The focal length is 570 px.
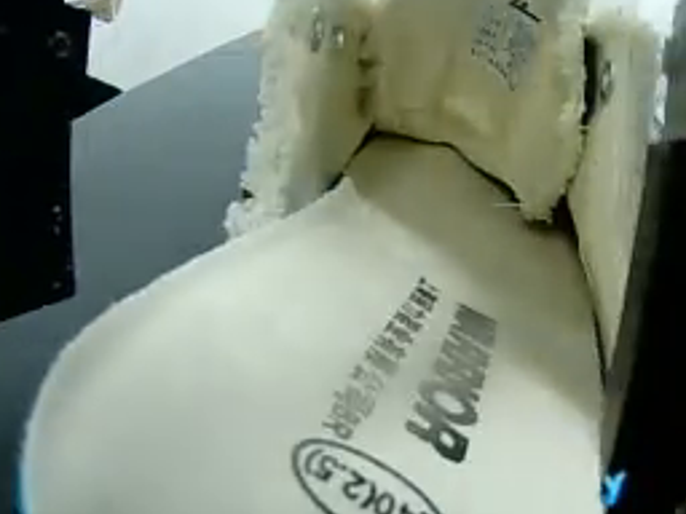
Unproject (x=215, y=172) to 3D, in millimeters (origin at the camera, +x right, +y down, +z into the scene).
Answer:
(-60, -39, 256)

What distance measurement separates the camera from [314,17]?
0.383 feet

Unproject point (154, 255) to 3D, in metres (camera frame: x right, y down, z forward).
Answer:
(-0.069, -0.001, 0.197)

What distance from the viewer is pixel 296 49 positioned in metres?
0.11

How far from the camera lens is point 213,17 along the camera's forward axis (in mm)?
1546

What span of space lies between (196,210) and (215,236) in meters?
0.02

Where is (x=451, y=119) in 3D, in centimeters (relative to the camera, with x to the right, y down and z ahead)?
(3.4, -4.5, 17.6)

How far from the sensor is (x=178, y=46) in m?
1.63

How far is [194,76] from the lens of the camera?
0.41 m

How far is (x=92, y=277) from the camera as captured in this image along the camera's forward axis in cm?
18.3

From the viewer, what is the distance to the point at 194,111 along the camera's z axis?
330 mm

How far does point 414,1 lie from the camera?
0.514 feet

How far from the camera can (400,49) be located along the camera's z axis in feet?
0.55
